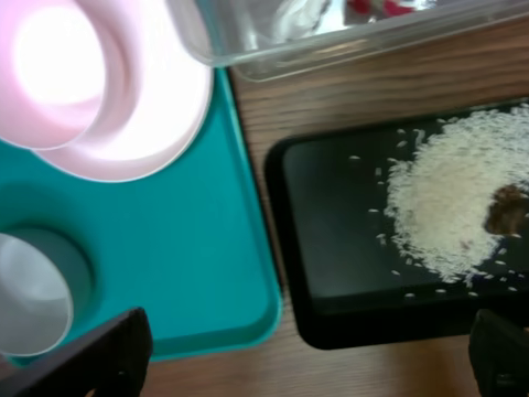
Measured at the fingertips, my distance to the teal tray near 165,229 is 27.4 cm.
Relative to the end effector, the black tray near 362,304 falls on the right.
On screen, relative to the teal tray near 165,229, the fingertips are lower.
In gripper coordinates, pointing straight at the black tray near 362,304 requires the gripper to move down.
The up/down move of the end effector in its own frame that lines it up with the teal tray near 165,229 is 9.5 cm down.
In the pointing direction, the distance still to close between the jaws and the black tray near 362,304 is 19.7 cm.
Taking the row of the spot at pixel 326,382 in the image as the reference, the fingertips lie above it.
